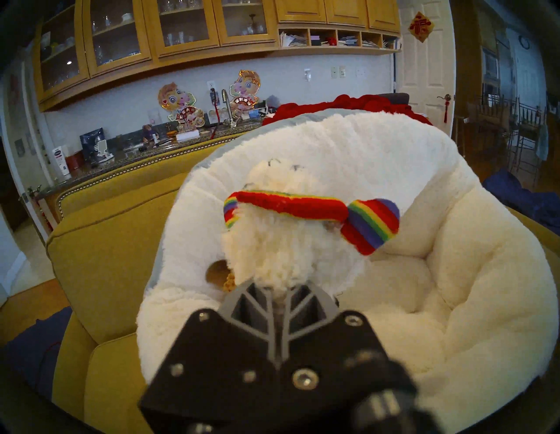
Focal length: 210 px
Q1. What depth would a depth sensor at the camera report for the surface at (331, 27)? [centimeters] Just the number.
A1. 145.8

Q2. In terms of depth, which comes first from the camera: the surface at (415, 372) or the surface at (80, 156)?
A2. surface at (415, 372)

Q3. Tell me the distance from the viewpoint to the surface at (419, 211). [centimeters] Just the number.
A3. 32.0

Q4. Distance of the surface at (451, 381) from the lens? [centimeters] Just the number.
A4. 12.5

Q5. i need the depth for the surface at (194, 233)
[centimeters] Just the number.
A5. 21.9

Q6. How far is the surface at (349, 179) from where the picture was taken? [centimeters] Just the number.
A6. 25.0

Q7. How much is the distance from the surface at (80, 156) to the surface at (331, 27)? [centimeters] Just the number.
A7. 215.4

